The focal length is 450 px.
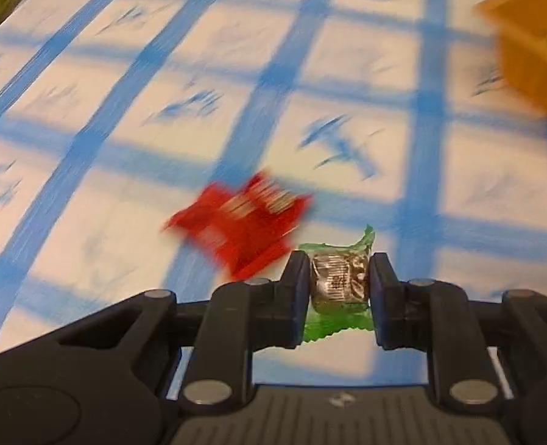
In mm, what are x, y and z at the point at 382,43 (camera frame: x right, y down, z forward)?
(93, -155, 366)

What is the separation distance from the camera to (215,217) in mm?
246

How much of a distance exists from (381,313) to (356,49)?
308 mm

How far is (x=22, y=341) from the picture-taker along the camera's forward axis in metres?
0.23

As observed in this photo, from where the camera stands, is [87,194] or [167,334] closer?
[167,334]

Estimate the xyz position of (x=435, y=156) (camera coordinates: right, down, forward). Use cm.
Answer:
(11.0, -4.3, 29.5)

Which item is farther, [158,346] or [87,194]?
[87,194]

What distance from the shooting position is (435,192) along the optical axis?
27.8 cm

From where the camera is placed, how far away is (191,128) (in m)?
0.32

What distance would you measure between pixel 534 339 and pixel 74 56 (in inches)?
16.35

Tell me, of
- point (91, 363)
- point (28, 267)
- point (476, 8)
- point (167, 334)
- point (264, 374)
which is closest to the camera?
point (91, 363)

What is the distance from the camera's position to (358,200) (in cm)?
27.7

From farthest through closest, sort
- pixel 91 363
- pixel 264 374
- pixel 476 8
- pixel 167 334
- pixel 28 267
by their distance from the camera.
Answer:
pixel 476 8
pixel 28 267
pixel 264 374
pixel 167 334
pixel 91 363

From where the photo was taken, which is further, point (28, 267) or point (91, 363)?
point (28, 267)

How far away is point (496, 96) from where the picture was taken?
0.33 m

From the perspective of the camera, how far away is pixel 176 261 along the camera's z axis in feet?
0.85

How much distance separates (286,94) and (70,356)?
0.952 feet

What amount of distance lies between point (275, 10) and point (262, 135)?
0.536ft

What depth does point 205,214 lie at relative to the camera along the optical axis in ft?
0.81

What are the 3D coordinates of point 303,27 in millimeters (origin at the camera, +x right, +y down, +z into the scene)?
(24, -173, 381)

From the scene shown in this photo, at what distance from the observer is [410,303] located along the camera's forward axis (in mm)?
109

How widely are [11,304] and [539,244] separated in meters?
0.33

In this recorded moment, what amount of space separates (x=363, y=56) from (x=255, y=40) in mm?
95
